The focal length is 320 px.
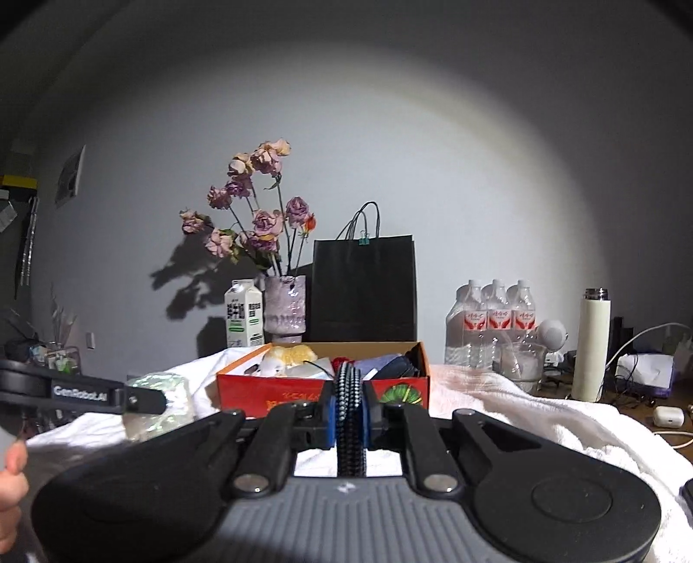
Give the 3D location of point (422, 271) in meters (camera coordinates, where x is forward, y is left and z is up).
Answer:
(0.802, -0.190, 0.102)

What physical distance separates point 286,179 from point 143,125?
95.1 cm

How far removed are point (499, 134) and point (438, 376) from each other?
0.656 meters

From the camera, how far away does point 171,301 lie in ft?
3.532

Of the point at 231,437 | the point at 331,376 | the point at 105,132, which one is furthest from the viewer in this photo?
the point at 105,132

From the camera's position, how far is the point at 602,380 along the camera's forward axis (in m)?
0.445

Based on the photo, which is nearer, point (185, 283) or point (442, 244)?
point (442, 244)

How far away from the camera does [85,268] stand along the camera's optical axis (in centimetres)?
128.3

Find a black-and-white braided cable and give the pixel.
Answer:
(349, 420)

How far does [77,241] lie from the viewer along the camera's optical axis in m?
1.309

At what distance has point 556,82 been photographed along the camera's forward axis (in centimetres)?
62.4

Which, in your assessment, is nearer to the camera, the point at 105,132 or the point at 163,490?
the point at 163,490

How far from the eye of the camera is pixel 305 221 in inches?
26.35

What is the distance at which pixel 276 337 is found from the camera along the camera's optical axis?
0.812m

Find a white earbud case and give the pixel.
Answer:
(668, 417)

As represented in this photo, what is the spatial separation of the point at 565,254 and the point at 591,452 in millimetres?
613

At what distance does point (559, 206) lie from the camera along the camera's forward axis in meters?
0.676

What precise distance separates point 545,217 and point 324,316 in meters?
0.623

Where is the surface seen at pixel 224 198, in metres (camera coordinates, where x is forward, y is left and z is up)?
(0.743, 0.315, 0.288)
